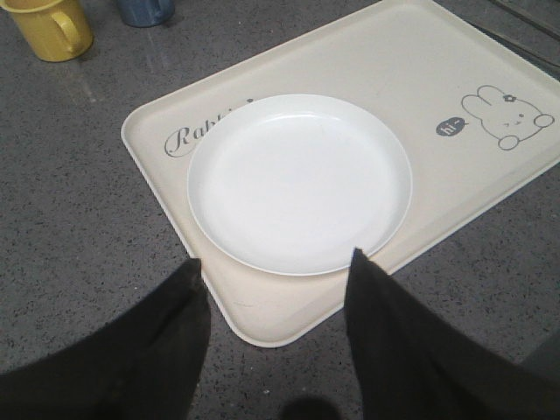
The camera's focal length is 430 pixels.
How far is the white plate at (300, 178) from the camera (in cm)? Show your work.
True size ≈ 18.2 cm
Edge pixels: (187, 185), (411, 185)
Size in pixels = 411 - 187 = 224 px
Depth = focal length · true size / size in pixels = 430 · 18.2 / 224 = 34.9 cm
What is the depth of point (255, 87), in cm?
44.2
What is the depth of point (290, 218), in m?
0.348
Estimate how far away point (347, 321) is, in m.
0.125
